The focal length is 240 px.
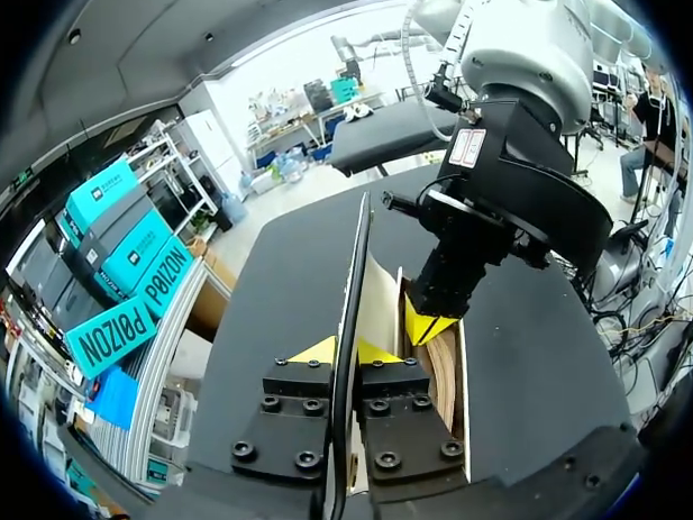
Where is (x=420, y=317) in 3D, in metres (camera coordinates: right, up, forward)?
(0.058, -0.045, 0.176)

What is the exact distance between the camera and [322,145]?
3.92 meters

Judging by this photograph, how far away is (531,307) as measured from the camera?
0.27 m

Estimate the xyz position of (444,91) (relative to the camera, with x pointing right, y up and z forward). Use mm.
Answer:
(54, 92, 98)

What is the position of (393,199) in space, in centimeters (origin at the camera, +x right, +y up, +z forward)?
(2.6, 3.3, 12.5)

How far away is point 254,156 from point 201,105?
64.08 inches

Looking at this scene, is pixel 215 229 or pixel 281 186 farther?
pixel 281 186

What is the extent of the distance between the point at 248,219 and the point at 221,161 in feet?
4.35

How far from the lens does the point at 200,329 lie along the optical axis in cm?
111.4

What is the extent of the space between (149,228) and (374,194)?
89.4 cm

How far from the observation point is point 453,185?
0.13 meters

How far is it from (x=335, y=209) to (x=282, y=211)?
2.49 m

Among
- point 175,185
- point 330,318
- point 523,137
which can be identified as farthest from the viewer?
point 175,185

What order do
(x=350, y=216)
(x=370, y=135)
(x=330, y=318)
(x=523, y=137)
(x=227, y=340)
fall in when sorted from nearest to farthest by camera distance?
(x=523, y=137)
(x=330, y=318)
(x=227, y=340)
(x=350, y=216)
(x=370, y=135)

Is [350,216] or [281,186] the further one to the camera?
[281,186]

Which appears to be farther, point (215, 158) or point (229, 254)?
point (215, 158)

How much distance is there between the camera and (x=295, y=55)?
3166 mm

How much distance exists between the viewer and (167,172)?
260.2 centimetres

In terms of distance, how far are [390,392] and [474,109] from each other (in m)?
0.15

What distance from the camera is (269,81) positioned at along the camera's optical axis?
3.48 meters

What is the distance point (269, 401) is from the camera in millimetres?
69

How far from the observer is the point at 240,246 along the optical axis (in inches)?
109.13

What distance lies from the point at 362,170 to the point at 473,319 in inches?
37.17
